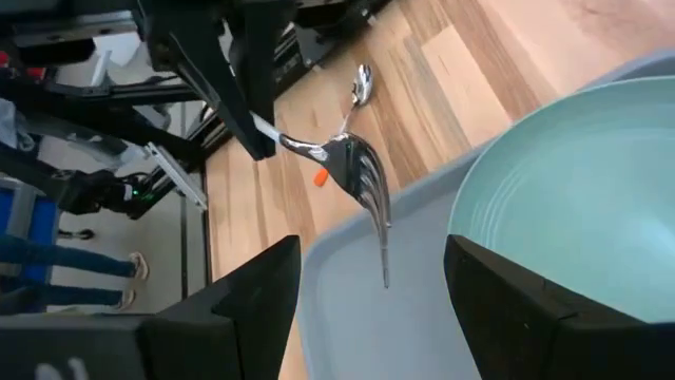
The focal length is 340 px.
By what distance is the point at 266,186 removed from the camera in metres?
0.54

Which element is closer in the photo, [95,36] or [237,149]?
[95,36]

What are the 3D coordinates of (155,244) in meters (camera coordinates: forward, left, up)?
(2.259, 1.235, -0.349)

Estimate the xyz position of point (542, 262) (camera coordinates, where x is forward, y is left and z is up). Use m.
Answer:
(0.277, -0.164, -0.058)

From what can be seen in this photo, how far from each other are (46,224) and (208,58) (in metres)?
3.00

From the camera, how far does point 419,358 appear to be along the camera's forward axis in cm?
32.2

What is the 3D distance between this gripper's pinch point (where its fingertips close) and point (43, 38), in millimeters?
174

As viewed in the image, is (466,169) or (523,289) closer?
(523,289)

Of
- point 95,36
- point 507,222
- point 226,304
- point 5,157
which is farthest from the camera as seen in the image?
point 5,157

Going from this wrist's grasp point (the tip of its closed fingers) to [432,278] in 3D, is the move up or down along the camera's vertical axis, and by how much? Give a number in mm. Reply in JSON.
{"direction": "down", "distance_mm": 66}

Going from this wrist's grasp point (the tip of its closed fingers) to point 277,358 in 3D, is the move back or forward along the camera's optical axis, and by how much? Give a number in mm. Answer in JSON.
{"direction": "back", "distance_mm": 26}

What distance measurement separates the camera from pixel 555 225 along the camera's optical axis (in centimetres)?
27.8

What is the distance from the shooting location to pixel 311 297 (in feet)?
1.36

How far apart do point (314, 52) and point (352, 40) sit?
0.194 ft

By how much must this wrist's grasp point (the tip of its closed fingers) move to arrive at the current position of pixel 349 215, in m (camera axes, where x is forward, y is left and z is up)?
(0.312, 0.001, -0.011)

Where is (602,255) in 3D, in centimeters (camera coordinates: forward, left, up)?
(25.3, -19.5, -4.8)

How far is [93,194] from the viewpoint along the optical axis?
0.74m

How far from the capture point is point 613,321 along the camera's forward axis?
57 millimetres

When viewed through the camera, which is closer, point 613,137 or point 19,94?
point 613,137

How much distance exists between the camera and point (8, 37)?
145 millimetres

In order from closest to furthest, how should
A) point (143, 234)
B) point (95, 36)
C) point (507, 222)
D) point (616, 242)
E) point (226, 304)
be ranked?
1. point (226, 304)
2. point (95, 36)
3. point (616, 242)
4. point (507, 222)
5. point (143, 234)

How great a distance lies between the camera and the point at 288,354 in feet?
1.40

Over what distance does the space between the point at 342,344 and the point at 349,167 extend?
30.7cm

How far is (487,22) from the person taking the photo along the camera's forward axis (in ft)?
1.20

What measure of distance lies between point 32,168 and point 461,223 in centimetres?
80.1

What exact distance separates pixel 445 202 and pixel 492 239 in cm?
5.9

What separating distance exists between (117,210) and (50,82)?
1.188 ft
